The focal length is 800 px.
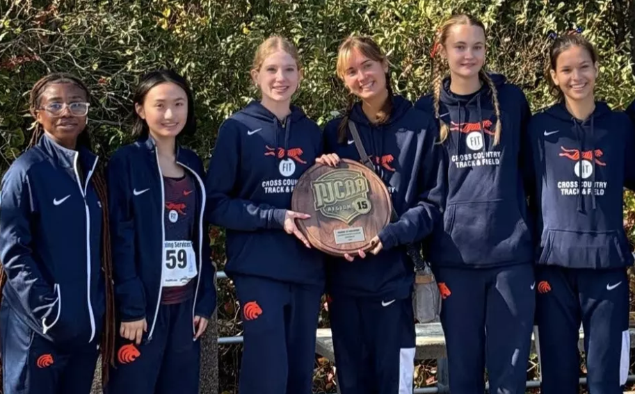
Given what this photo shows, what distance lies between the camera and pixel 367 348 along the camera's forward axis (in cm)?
416

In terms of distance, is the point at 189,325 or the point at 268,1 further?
the point at 268,1

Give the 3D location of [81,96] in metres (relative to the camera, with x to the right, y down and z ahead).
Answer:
(-1.11, -0.48, 3.77)

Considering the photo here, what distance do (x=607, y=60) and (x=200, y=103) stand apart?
3.25 meters

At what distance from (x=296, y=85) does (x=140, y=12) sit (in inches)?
95.8

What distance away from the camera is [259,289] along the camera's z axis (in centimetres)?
393

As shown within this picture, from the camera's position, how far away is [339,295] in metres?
4.15

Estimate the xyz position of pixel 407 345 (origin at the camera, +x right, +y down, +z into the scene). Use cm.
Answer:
(46, 76, 408)

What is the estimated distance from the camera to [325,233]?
13.1ft

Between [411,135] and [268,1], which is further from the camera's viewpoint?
[268,1]

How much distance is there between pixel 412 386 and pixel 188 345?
3.83 ft

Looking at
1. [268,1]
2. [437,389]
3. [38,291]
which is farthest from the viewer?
[268,1]

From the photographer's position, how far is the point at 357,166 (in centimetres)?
408

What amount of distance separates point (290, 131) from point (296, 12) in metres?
2.38

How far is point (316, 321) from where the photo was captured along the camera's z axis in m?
4.10

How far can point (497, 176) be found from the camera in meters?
4.07

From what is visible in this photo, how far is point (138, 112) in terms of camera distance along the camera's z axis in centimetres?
406

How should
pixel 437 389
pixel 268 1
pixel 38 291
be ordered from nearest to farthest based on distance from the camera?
pixel 38 291 < pixel 437 389 < pixel 268 1

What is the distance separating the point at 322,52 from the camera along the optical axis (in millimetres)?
5988

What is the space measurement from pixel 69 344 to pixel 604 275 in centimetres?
261

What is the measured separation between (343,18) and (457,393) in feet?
10.5

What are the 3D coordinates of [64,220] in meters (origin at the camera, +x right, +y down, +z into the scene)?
(-1.12, 0.10, 3.51)

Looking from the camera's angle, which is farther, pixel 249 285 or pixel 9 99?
pixel 9 99
